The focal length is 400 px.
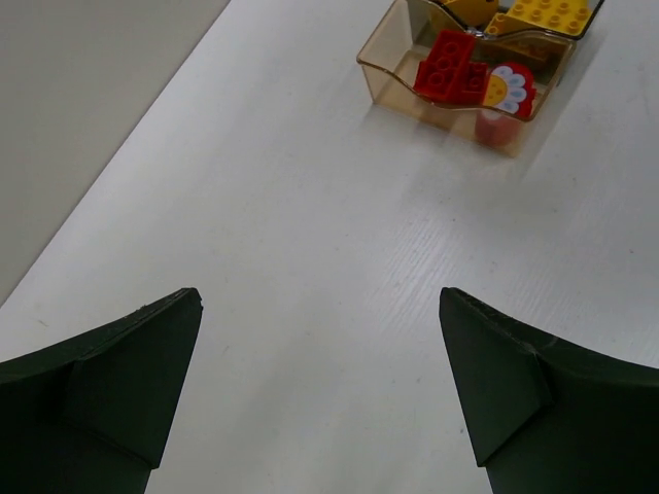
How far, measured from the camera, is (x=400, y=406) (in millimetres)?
322

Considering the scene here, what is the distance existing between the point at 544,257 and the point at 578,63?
192mm

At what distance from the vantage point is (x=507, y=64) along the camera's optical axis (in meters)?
0.35

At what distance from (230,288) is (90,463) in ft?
1.01

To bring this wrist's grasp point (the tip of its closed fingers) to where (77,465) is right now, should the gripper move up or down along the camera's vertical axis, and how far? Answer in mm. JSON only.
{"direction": "down", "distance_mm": 27}

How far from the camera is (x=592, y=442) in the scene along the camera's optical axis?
0.206 ft

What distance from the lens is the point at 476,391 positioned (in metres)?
0.11

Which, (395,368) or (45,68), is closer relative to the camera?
(395,368)

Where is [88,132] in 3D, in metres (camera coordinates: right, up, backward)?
(-0.268, 0.132, -0.436)

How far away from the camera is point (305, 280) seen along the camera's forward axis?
1.220ft

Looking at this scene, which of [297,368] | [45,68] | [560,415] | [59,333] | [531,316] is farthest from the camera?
[59,333]

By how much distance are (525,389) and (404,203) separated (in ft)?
0.97

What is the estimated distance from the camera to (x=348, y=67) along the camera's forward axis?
0.43 m

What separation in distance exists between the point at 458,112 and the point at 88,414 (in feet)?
1.13

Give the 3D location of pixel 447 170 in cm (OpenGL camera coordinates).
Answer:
(10.5, 7.6, -36.9)

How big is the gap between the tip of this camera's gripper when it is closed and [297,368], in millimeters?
220

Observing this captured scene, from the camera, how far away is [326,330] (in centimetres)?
35.4

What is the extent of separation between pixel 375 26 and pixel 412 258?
0.876ft

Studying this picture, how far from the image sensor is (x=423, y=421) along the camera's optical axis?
31.5 cm

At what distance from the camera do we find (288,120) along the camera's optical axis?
1.403 ft

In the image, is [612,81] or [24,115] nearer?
[612,81]

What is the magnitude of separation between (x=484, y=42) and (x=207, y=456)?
0.44m

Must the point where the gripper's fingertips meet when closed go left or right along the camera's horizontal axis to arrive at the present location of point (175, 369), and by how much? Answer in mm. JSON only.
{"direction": "left", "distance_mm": 45}

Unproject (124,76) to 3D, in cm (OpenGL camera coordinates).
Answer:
(-23.0, 19.4, -43.9)

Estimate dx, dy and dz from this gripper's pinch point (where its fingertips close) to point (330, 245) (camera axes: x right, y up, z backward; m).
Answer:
(0.004, 0.023, -0.227)

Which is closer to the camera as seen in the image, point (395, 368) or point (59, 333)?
point (395, 368)

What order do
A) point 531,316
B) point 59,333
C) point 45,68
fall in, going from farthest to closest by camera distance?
point 59,333 > point 45,68 > point 531,316
